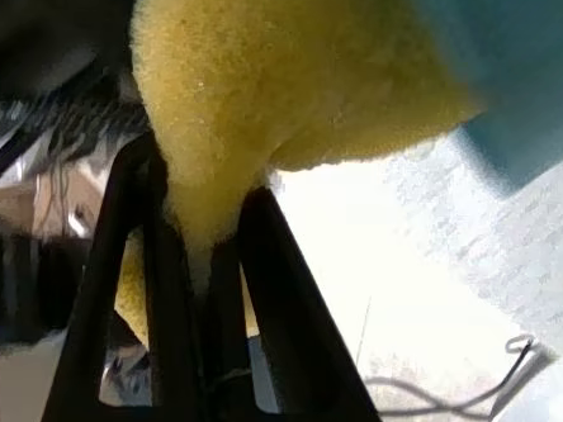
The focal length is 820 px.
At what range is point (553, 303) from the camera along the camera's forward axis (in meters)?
0.338

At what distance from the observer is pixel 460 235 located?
362 millimetres

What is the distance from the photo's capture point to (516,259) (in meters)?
0.345

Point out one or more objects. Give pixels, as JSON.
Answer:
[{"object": "yellow foam", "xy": [268, 53]}]

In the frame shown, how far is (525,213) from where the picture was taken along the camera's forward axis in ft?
1.103

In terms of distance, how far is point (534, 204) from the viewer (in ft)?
1.090
